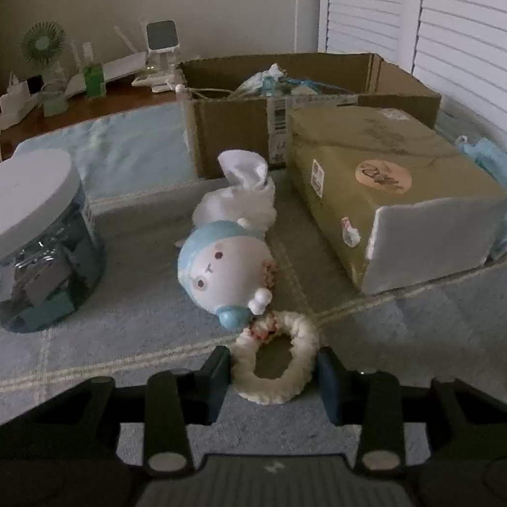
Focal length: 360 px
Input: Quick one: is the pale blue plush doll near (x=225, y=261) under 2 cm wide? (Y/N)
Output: N.
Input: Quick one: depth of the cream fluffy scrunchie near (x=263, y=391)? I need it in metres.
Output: ~0.143 m.
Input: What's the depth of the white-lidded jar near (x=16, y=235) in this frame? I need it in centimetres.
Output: ~13.9 cm.
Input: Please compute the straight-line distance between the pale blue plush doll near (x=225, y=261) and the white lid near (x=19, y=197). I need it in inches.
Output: ~4.5 in.
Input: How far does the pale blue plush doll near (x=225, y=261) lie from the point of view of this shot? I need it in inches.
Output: ~6.3 in.
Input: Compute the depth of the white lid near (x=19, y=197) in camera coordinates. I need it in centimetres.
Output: ~15.2 cm.
